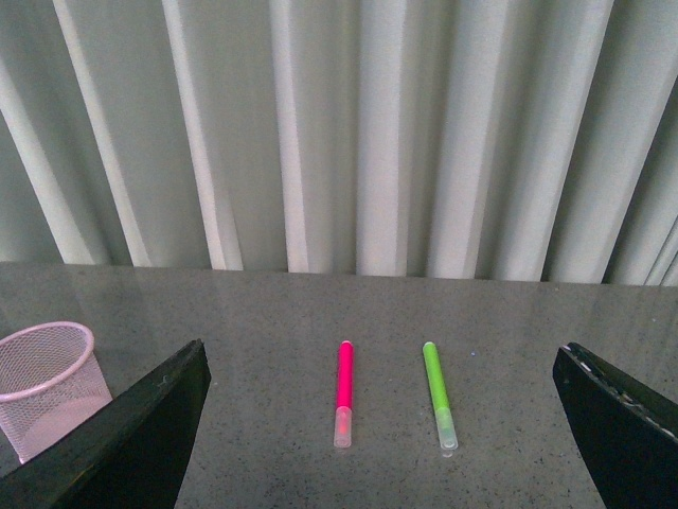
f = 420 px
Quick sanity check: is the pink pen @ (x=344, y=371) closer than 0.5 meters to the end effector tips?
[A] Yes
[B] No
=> A
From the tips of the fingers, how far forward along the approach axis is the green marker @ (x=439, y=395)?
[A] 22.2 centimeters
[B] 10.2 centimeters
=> A
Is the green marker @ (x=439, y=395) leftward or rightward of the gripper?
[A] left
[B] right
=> B
